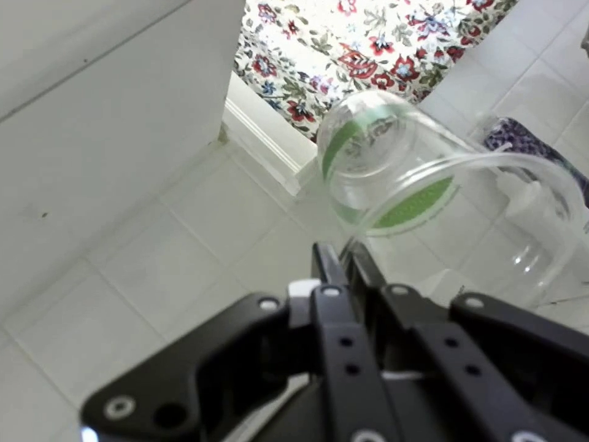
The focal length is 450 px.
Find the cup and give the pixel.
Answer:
(418, 205)

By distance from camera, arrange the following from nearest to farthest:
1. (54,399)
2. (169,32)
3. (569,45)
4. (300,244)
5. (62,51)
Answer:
1. (62,51)
2. (169,32)
3. (54,399)
4. (300,244)
5. (569,45)

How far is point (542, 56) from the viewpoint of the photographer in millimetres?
860

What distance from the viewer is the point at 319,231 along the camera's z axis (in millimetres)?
608

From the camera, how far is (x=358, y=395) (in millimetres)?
80

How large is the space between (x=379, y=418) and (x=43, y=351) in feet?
1.63

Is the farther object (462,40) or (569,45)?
(569,45)

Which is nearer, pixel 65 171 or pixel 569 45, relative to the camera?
pixel 65 171

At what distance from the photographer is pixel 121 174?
439 mm

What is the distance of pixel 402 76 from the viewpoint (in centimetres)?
68.6

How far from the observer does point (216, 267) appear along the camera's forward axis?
55.1 cm

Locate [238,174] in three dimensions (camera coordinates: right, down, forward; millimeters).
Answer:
(-76, -64, 604)

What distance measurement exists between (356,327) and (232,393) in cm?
3.3

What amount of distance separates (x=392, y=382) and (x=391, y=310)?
0.089 feet

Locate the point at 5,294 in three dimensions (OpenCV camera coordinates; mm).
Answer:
(-285, 73, 424)

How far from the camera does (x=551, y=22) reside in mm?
902

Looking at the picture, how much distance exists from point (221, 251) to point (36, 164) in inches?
10.89

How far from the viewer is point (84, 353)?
1.566ft
